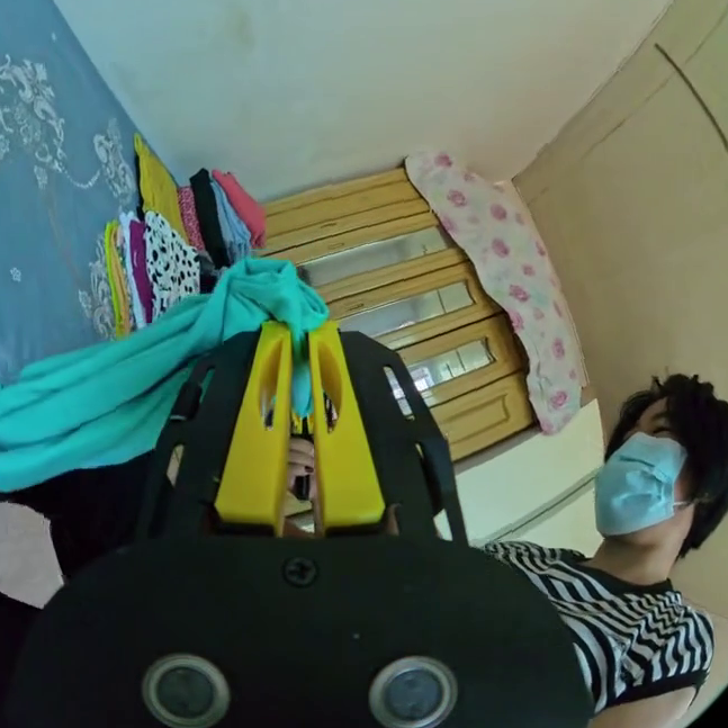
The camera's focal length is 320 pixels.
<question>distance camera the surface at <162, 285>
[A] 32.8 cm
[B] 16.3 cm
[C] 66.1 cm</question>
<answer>C</answer>
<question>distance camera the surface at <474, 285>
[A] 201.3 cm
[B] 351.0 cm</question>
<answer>A</answer>
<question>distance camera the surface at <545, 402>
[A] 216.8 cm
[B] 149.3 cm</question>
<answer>A</answer>
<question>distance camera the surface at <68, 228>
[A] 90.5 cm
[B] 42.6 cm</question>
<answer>B</answer>
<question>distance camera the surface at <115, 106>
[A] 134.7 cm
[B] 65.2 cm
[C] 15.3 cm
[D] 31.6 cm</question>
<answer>B</answer>
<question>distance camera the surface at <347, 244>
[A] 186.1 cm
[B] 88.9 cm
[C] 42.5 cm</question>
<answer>A</answer>
